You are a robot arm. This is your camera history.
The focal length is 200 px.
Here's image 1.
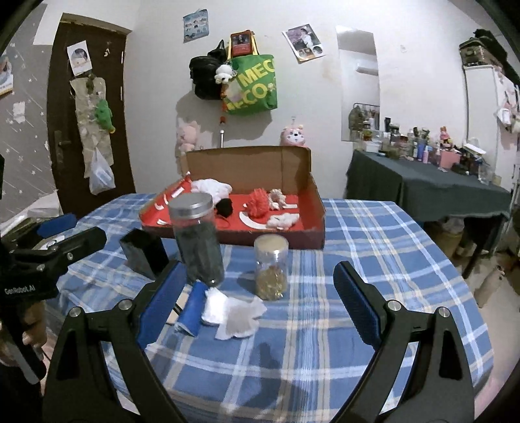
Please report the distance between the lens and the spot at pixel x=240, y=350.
6.8 inches

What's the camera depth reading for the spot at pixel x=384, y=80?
39.2 inches

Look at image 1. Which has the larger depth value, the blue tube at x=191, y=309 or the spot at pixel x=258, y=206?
the spot at pixel x=258, y=206

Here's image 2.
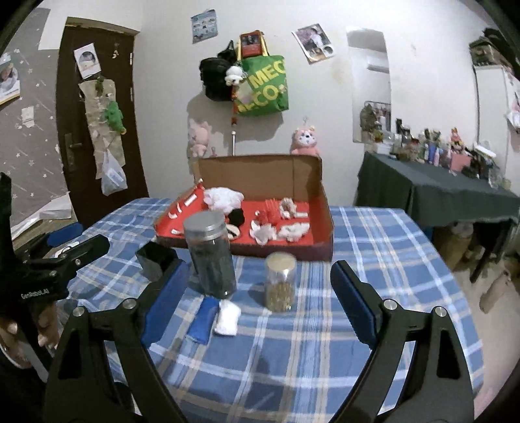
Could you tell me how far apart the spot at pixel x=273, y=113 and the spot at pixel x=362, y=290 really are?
53.0 inches

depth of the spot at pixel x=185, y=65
46.2 inches

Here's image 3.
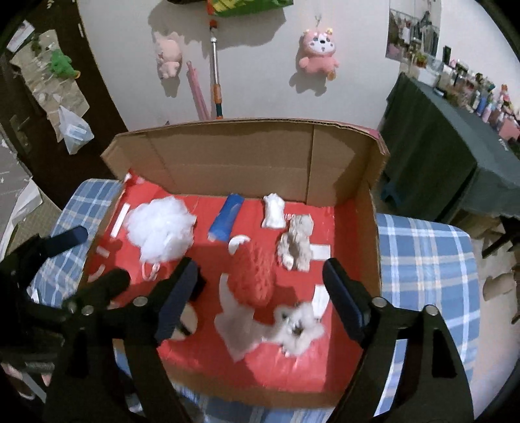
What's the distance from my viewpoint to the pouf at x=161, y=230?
8.9 inches

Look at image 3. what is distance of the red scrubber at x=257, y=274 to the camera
7.4 inches

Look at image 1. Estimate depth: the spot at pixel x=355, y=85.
42.0 inches

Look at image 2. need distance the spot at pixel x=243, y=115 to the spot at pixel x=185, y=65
27.0 inches

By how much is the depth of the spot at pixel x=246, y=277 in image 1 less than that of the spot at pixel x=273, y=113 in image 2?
37.8 inches

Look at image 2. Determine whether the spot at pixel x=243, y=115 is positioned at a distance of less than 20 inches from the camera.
no

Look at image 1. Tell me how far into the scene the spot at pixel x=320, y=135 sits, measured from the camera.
49.2 inches

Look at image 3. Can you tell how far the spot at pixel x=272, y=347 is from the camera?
7.4 inches

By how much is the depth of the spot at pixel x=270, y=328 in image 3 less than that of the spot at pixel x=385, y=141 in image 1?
33.8 inches

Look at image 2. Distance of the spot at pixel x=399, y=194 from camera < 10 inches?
no

